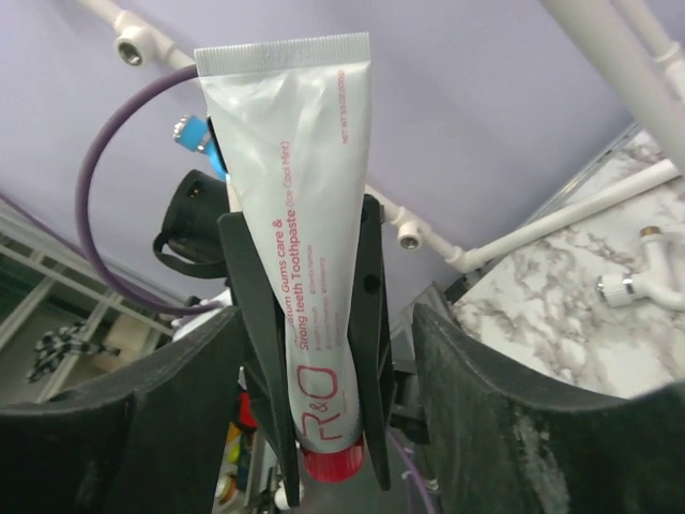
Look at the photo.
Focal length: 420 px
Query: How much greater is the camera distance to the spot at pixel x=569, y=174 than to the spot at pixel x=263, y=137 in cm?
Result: ~57.2 cm
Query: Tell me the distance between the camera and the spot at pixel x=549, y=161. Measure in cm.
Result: ~67.1 cm
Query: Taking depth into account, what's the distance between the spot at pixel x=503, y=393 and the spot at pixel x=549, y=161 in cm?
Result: ~69.6 cm
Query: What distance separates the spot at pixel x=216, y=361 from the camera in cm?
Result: ~11.6 cm
